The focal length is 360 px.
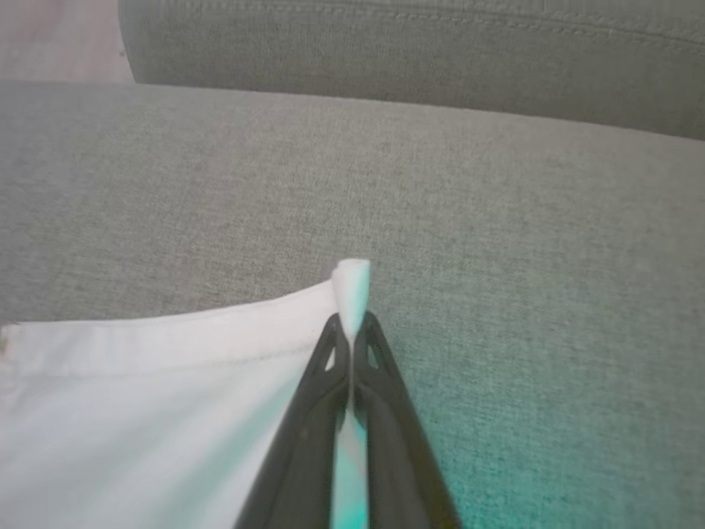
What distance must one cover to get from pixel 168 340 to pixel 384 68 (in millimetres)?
226

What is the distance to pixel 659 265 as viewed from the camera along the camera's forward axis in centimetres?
12.2

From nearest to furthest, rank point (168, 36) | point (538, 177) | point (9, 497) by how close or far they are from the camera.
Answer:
1. point (9, 497)
2. point (538, 177)
3. point (168, 36)

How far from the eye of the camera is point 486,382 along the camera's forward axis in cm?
10.6

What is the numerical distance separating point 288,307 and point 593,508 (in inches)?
4.10

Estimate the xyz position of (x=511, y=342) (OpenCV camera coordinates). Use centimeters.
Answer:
(4.9, 2.4, 11.1)

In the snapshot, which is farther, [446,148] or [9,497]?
[446,148]

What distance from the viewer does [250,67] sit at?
27.3cm

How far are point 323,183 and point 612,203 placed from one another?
4.21 inches

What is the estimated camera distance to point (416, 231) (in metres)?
0.130

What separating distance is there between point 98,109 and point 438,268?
0.168 meters

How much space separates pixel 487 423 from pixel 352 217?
80 mm

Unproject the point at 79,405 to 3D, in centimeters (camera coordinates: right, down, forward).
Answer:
(-8.4, 4.3, 10.5)

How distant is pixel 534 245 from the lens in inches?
4.98

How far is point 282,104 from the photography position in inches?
6.46

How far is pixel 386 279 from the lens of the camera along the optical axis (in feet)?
0.399

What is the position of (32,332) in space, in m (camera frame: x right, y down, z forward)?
(-0.108, 0.023, 0.117)

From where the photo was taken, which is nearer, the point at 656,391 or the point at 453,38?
the point at 656,391

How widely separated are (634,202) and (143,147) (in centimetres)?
19.4

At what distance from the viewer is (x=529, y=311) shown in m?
0.116

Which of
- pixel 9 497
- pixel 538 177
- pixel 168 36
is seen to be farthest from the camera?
pixel 168 36

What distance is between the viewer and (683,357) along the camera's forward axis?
0.355 ft

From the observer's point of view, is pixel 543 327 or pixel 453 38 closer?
pixel 543 327
